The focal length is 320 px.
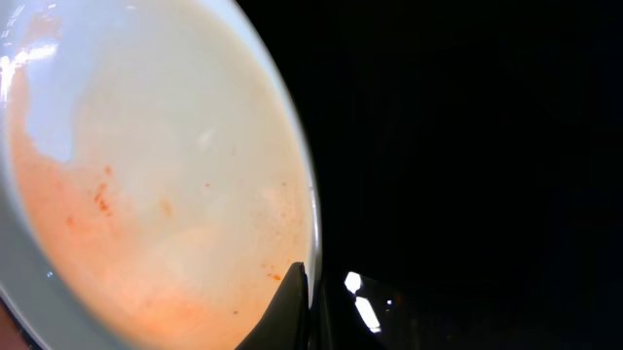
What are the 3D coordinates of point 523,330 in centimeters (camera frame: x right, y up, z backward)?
(6.0, -4.4, -8.8)

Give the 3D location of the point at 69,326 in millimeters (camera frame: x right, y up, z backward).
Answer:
(-117, -75, -153)

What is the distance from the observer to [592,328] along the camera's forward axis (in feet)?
0.267

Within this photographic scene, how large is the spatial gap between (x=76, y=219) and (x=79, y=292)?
3.7 cm

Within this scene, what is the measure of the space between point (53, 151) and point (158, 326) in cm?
9.3

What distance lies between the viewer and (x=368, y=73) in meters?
0.088

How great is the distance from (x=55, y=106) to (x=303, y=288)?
0.454 ft

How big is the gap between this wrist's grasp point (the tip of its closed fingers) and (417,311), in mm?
35

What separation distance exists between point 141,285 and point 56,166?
67 mm

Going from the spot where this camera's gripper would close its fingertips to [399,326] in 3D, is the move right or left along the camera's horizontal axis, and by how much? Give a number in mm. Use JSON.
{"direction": "right", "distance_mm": 30}

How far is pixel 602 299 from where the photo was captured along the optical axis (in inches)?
3.11

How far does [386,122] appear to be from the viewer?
0.089 m

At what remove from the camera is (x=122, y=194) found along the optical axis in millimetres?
138

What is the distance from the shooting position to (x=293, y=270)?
8.5 cm

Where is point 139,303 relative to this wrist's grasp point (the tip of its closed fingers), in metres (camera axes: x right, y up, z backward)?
(-0.077, -0.025, -0.049)

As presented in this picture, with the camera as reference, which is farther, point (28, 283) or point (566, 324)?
point (28, 283)

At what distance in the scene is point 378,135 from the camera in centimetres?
9.1

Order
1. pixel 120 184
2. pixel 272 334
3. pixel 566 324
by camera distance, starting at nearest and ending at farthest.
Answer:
pixel 272 334 → pixel 566 324 → pixel 120 184

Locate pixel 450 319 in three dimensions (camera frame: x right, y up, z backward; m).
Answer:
(0.043, -0.044, -0.095)

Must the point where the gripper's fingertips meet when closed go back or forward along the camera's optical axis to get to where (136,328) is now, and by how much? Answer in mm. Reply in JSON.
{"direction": "forward", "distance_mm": 51}

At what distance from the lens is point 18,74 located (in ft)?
0.456

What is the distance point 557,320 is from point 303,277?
0.069 m

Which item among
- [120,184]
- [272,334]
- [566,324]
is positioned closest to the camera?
[272,334]

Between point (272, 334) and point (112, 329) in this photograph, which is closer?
point (272, 334)

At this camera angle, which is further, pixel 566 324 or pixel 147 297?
pixel 147 297

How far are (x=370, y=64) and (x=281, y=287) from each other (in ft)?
0.208

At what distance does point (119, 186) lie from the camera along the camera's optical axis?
138 mm
